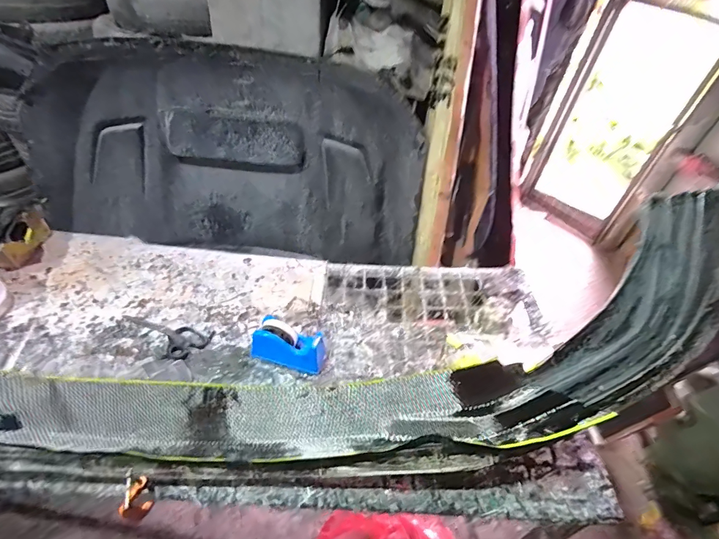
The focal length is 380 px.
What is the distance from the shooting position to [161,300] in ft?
3.309

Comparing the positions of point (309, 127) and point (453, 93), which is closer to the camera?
point (453, 93)

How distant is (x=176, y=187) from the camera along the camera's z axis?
183.8 centimetres

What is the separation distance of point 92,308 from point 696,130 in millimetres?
2748

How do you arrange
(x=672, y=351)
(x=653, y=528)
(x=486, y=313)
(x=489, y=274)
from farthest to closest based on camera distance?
(x=653, y=528) > (x=489, y=274) > (x=486, y=313) > (x=672, y=351)

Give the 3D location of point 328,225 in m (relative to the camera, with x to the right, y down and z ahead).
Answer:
(-0.154, -0.213, 1.833)

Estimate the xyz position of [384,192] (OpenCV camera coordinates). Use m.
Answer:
(0.116, -0.350, 1.713)

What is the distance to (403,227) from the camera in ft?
5.809

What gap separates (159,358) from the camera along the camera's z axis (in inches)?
34.44

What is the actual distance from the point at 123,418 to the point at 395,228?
1334 mm

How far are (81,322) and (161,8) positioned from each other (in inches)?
54.19

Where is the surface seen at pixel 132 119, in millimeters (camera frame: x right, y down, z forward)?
(-1014, -672, 1682)

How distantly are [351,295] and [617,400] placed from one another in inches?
24.83

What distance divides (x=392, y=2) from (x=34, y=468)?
1712mm

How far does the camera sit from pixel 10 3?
70.52 inches

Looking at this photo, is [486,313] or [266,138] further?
[266,138]

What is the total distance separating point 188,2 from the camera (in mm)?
1706

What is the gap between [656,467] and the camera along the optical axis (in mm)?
1534

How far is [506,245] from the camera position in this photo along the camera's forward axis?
1.932m

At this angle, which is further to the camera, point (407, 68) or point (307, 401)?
point (407, 68)

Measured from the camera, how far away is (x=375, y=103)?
1.530m

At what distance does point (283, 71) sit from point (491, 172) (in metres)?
1.005

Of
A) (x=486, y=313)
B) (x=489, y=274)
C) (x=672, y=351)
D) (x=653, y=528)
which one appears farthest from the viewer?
(x=653, y=528)
